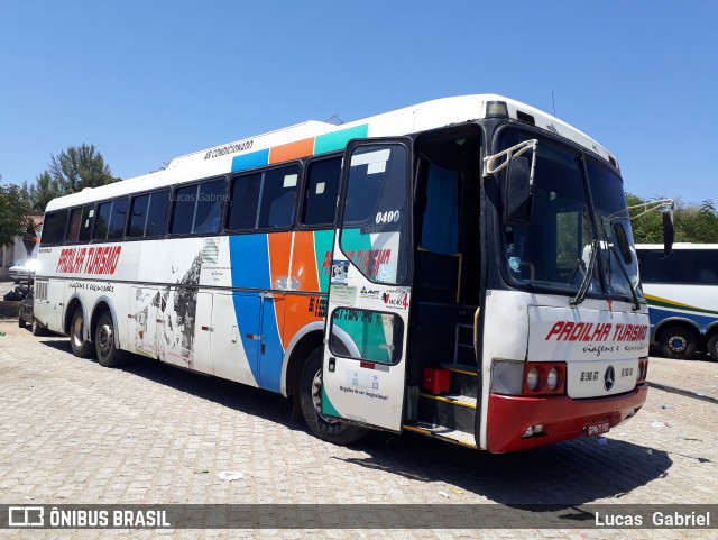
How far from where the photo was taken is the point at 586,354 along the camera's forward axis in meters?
5.44

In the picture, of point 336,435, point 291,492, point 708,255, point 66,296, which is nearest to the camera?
point 291,492

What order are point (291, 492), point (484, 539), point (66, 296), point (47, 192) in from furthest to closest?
point (47, 192) > point (66, 296) > point (291, 492) > point (484, 539)

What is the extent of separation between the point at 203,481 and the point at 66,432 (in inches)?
91.8

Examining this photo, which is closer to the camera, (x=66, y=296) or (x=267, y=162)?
(x=267, y=162)

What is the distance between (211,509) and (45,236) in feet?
39.0

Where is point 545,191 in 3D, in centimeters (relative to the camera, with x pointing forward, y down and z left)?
(567, -70, -165)

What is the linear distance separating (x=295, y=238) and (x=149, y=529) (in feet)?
11.9

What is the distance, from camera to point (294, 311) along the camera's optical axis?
710 centimetres

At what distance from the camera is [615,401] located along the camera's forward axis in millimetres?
5738

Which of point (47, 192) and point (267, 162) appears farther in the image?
point (47, 192)

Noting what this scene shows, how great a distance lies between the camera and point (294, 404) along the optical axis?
7367 mm

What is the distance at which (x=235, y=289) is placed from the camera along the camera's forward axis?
8.14 metres

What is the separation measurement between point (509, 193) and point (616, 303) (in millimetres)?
1701

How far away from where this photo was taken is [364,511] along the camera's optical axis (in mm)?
4906

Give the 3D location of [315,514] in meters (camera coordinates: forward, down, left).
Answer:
(4.80, 1.83, 0.32)

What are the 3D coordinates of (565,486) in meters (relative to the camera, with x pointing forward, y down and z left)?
(5.90, 1.99, -1.91)

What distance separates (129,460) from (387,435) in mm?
2783

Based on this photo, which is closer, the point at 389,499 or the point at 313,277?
the point at 389,499

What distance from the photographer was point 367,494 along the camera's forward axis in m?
5.30

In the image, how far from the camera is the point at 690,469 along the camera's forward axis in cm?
669

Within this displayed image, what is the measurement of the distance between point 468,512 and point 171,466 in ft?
8.87

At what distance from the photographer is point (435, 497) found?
532 centimetres
